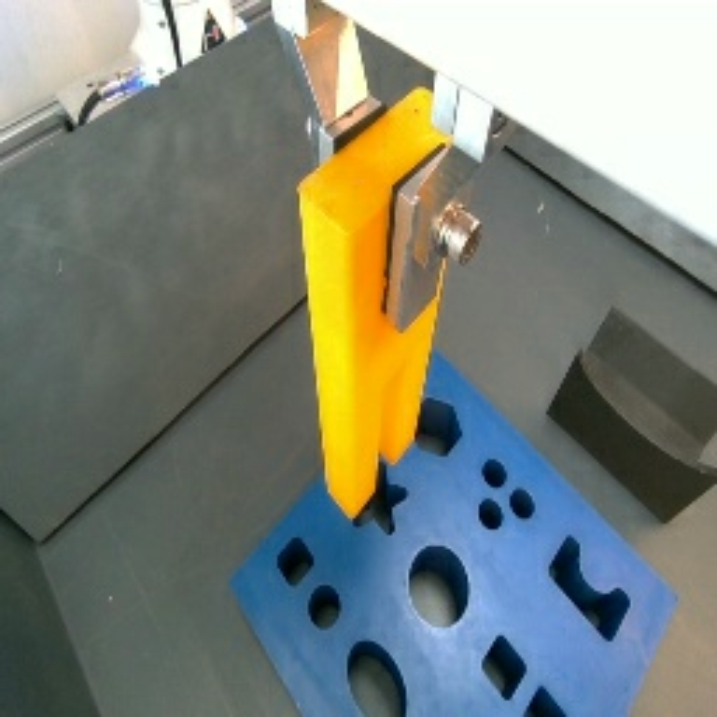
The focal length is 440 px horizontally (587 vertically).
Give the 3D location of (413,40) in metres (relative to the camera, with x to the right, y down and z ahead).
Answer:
(0.012, -0.045, 0.082)

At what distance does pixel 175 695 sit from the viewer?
0.33 meters

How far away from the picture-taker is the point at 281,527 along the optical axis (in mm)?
334

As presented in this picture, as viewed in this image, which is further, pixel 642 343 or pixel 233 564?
pixel 642 343

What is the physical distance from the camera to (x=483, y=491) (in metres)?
0.34

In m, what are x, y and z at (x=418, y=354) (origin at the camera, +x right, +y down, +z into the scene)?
(0.030, -0.002, 0.191)

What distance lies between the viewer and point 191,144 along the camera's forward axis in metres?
0.42

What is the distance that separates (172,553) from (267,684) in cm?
11.8

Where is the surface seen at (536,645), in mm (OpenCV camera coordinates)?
(126, 144, 295)

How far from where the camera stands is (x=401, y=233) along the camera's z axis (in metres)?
0.12

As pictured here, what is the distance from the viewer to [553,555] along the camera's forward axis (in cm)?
32.0

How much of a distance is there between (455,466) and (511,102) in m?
0.30

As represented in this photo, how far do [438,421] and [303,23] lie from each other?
0.32 metres

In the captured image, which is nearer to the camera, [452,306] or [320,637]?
[320,637]

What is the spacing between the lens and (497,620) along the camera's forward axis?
0.991 ft

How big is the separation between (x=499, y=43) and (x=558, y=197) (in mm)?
565

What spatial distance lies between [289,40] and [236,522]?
330 mm

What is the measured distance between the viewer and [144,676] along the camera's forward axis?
0.34m

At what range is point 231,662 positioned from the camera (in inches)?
13.35

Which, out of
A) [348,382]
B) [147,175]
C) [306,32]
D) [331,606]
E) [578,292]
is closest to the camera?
[306,32]

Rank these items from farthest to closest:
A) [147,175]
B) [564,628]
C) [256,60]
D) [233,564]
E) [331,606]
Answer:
1. [256,60]
2. [147,175]
3. [233,564]
4. [331,606]
5. [564,628]

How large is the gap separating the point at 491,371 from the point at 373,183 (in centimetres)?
35.7

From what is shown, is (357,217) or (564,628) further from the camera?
(564,628)
